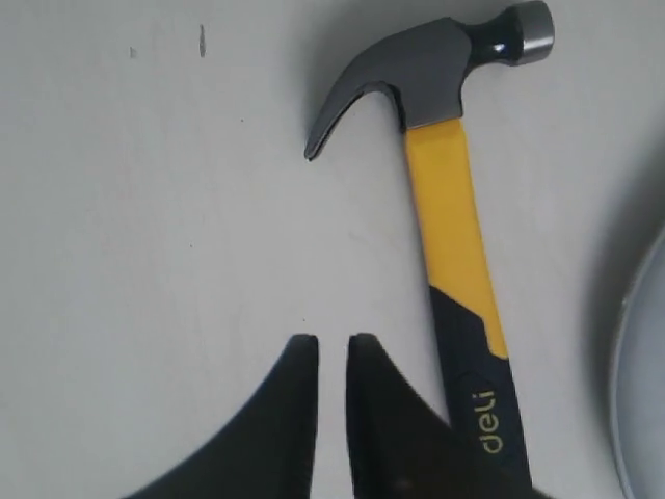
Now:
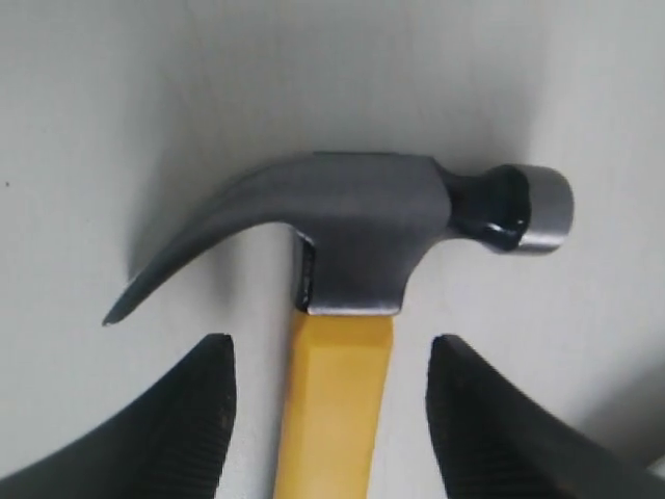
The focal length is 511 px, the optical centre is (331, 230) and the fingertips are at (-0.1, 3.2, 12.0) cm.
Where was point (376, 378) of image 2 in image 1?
[461, 156]
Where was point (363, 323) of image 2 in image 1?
[441, 126]
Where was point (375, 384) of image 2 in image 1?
[462, 159]
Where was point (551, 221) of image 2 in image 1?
[539, 31]
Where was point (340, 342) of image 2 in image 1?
[430, 140]
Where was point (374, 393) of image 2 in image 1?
[463, 166]
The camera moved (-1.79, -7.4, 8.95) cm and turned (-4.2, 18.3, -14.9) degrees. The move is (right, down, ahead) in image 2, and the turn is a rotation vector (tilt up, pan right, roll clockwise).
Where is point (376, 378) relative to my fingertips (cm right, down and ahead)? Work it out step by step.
Match in image 1: (461, 156)
Lens distortion: small
Without the rotation = (461, 156) rotated by (4.2, -18.3, 14.9) degrees = (316, 135)
Parallax in y = 135 - 378 = -243 px
Pixels from centre = 135 - 230 = -95 px
Depth = (focal length × move down - pixels from centre × move ahead) / parallax = (511 × (-7.4) - (-95) × 8.95) / (-243) = (-3781.4 - (-850.25)) / (-243) = -2931.15 / (-243) = 12.1 cm
Right of the camera = (x - centre x) × depth / focal length = (376 - 331) × 12.1 / 511 = 1.1 cm
Down from the camera = (y - centre y) × depth / focal length = (378 - 230) × 12.1 / 511 = 3.5 cm
From the fingertips = (right, down, depth) - fingertips = (1.1, 3.5, 12.1) - (-0.1, 3.2, 12.0) = (1.2, 0.3, 0.1) cm
Between the fingers? yes
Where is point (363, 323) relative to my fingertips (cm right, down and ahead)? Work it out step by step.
Match in image 1: (441, 126)
Lens distortion: small
Without the rotation = (441, 126) rotated by (4.2, -18.3, 14.9) degrees = (306, 100)
Parallax in y = 100 - 323 = -223 px
Pixels from centre = 100 - 230 = -130 px
Depth = (focal length × move down - pixels from centre × move ahead) / parallax = (511 × (-7.4) - (-130) × 8.95) / (-223) = (-3781.4 - (-1163.5)) / (-223) = -2617.9 / (-223) = 11.7 cm
Right of the camera = (x - centre x) × depth / focal length = (363 - 331) × 11.7 / 511 = 0.7 cm
Down from the camera = (y - centre y) × depth / focal length = (323 - 230) × 11.7 / 511 = 2.1 cm
From the fingertips = (right, down, depth) - fingertips = (0.7, 2.1, 11.7) - (-0.1, 3.2, 12.0) = (0.8, -1.1, -0.3) cm
Between the fingers? maybe
